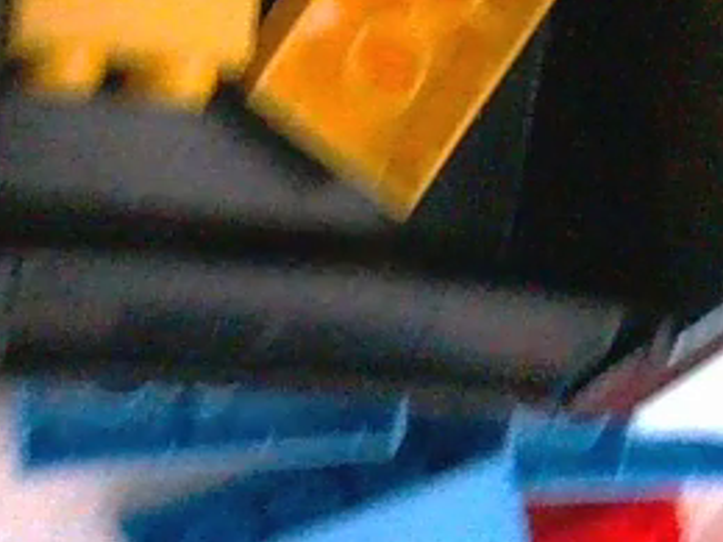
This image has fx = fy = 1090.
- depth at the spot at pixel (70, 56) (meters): 0.14
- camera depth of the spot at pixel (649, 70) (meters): 0.18
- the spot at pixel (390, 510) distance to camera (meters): 0.17
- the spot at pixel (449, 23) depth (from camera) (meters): 0.17
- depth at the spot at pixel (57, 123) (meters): 0.17
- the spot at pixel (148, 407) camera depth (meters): 0.17
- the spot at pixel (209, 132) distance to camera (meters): 0.18
